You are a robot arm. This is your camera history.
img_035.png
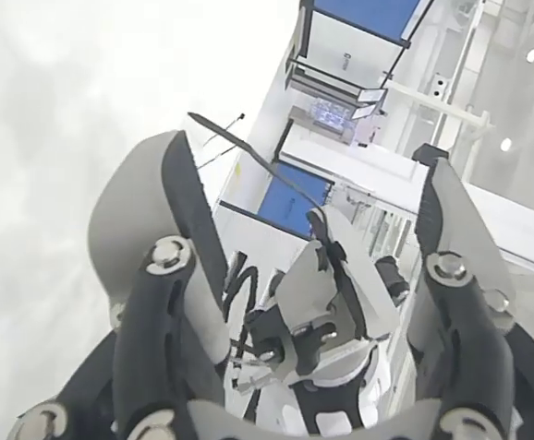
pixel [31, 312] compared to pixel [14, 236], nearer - pixel [14, 236]
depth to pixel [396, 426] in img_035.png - 2.7 inches
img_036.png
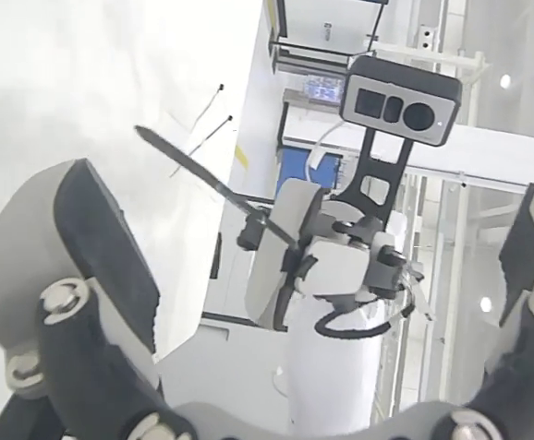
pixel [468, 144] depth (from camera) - 146.4 inches
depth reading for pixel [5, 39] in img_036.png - 7.6 inches
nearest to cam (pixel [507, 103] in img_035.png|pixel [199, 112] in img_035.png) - pixel [199, 112] in img_035.png
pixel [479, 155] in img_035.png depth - 189.4 inches
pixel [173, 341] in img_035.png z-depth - 3.4 inches
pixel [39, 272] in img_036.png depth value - 3.7 inches
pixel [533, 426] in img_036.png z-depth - 2.7 inches
